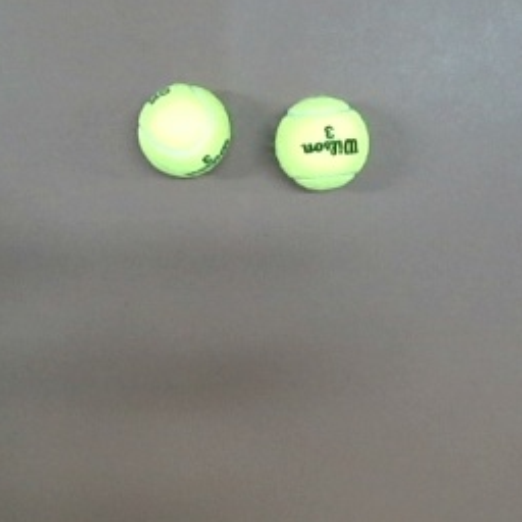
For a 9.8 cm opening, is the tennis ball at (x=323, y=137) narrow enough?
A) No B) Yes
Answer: B
